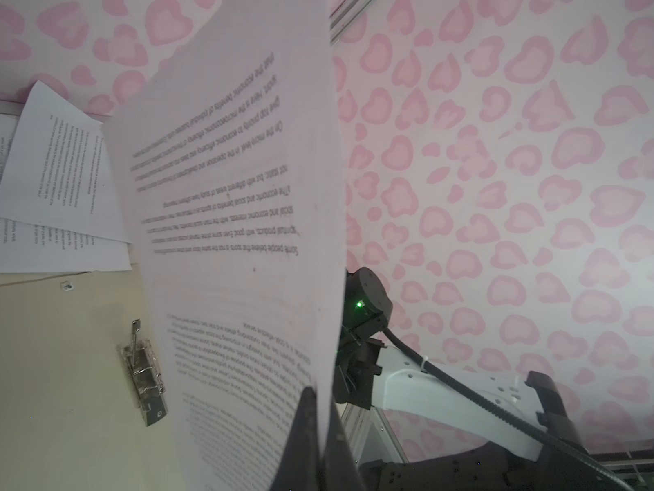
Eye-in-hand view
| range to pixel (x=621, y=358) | 55.5cm |
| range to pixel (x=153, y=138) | 12.4cm |
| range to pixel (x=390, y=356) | 36.6cm |
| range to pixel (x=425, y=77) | 57.8cm |
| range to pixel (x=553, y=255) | 56.5cm |
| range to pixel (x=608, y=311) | 54.9cm |
